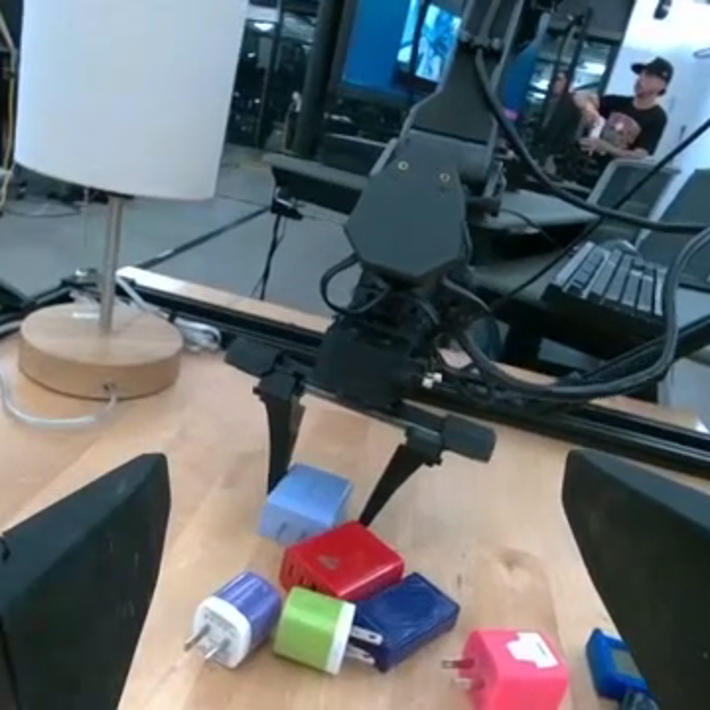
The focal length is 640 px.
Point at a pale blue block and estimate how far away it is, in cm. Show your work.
Position in the image: (306, 505)
Edge pixels: (269, 496), (344, 521)
Size in pixels = sqrt((344 - 269)**2 + (521 - 496)**2) = 79 px
Actual size ~ 4.9 cm
Depth = focal length * actual size / size in pixels = 640 * 4.9 / 79 = 39.7 cm
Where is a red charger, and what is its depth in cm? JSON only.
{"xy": [346, 565], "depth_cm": 35.2}
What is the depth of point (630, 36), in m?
3.938
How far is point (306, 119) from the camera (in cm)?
110.7
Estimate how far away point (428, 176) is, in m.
0.344
